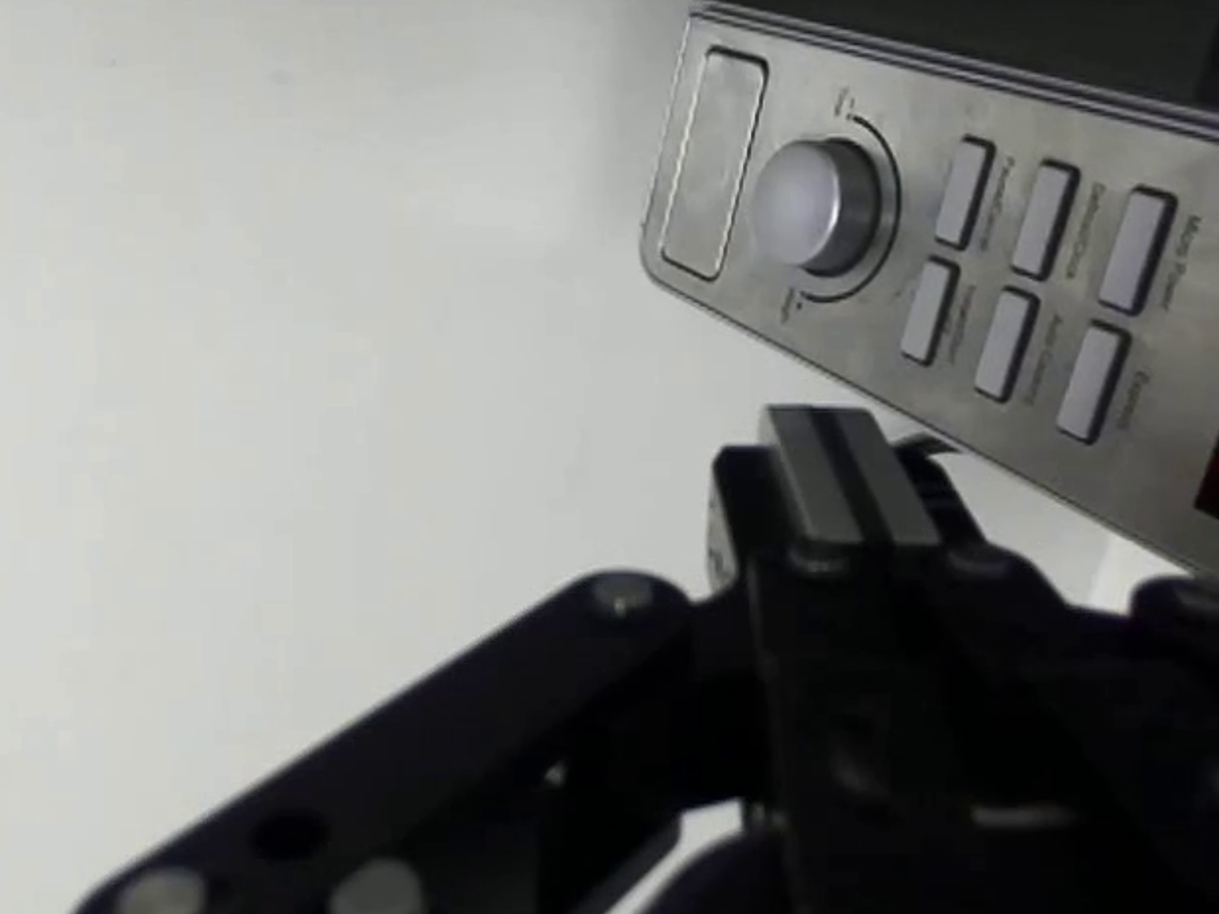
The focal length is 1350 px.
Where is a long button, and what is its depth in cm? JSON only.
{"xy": [1149, 205], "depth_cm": 25.4}
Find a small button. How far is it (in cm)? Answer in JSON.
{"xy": [1052, 191], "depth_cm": 27.1}
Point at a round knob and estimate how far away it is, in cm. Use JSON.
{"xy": [816, 195], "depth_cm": 31.2}
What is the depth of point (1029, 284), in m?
0.28
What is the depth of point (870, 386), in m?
0.31
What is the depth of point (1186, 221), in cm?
24.8
